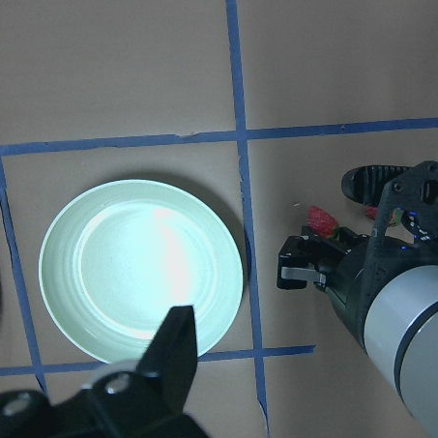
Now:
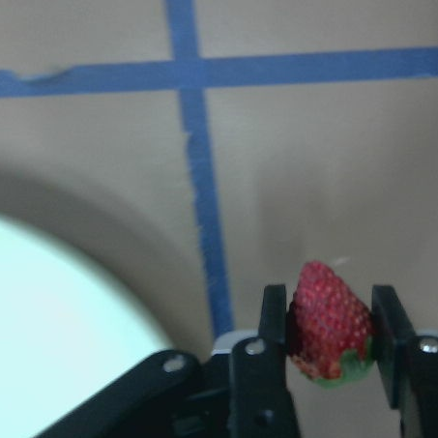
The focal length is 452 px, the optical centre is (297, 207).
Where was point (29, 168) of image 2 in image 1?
[178, 170]
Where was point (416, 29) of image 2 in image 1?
[319, 119]
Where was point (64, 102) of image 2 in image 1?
[194, 145]
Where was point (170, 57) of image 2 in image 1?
[235, 129]
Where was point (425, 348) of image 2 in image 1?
on the gripper
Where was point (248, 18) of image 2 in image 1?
[262, 116]
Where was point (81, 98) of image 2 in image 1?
[201, 143]
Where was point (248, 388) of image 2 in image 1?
on the gripper
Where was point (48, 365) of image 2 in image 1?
[177, 254]
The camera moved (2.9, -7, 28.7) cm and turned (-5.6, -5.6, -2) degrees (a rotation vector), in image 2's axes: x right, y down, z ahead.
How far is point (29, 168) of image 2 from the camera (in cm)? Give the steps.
Same point in image 1: (178, 170)
Lens distortion: small
With the camera's turn undone = (178, 170) rotated by (5.6, 5.6, 2) degrees = (225, 123)
Shift in x = 225 − 29 = 196 px
Pixels from centre = 225 − 297 = -72 px
Depth = (focal length × move right − pixels from centre × move ahead) ÷ shift = (452 × 2.9 − (-72) × 28.7) ÷ 196 = (1310.8 − (-2066.4)) ÷ 196 = 3377.2 ÷ 196 = 17.2 cm
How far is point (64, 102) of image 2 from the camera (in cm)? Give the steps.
Same point in image 1: (194, 145)
Lens distortion: small
With the camera's turn undone = (194, 145) rotated by (5.6, 5.6, 2) degrees = (241, 98)
Shift in x = 241 − 64 = 177 px
Pixels from centre = 241 − 297 = -56 px
Depth = (focal length × move right − pixels from centre × move ahead) ÷ shift = (452 × 2.9 − (-56) × 28.7) ÷ 177 = (1310.8 − (-1607.2)) ÷ 177 = 2918 ÷ 177 = 16.5 cm
